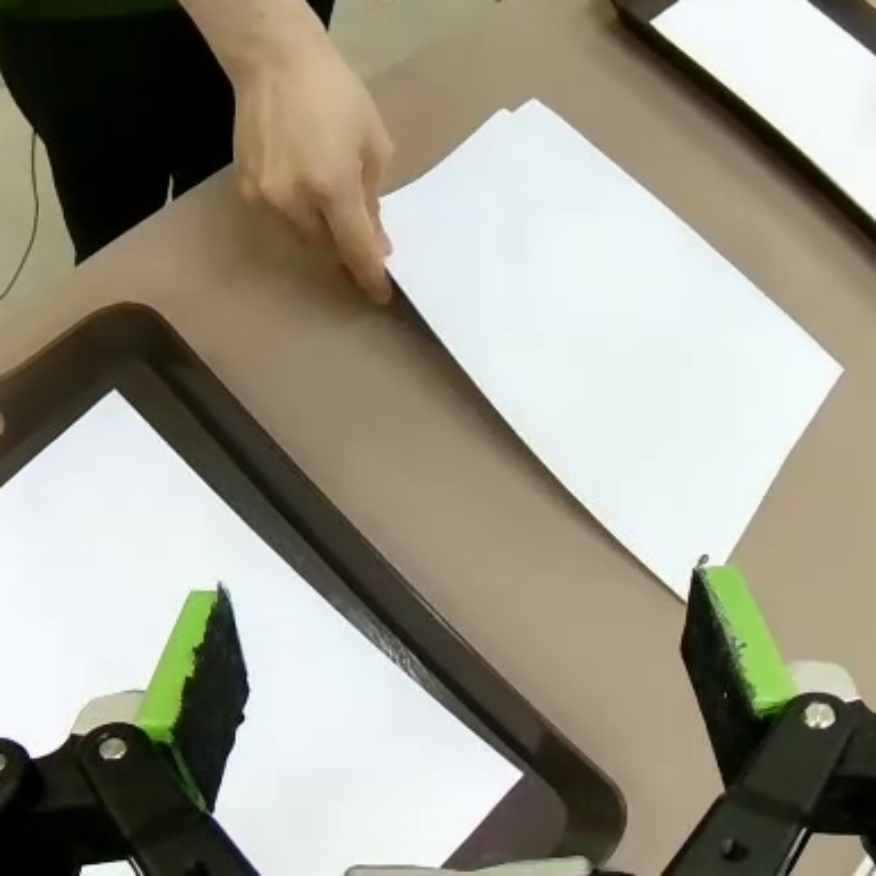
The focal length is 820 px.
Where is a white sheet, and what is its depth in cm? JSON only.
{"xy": [655, 379], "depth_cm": 49.2}
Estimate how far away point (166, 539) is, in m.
0.400
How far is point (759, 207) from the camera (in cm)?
57.0
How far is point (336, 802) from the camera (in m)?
0.357
